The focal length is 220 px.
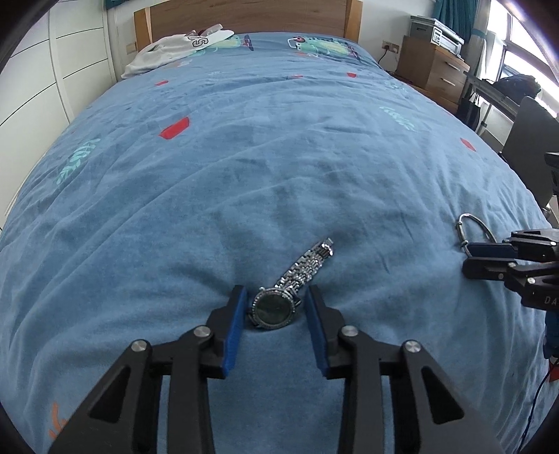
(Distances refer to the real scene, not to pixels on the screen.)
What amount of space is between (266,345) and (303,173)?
4.99 inches

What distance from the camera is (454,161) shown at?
0.22 m

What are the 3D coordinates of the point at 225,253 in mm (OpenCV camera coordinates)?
(-30, 11, 125)

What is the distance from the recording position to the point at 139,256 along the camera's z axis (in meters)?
0.12

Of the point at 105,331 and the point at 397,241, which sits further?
the point at 397,241

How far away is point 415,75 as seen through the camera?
1.06 metres

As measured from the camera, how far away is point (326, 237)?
0.14m

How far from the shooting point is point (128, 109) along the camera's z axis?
0.967ft

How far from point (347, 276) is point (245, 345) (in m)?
0.07

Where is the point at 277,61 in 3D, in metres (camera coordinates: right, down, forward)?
(0.004, -0.557, 0.521)

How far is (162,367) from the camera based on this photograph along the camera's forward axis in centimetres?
6.2

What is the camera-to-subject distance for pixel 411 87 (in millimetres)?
589

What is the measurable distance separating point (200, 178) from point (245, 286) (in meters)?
0.09

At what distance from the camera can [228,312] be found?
3.62 inches

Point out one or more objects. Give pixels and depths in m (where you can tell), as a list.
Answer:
- watch [274,309]: 0.106 m
- white garment [175,49]
- blue bedspread [280,157]: 0.175 m

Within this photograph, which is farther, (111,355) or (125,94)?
(125,94)

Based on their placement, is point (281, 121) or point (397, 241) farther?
point (281, 121)

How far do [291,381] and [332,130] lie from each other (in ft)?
0.76
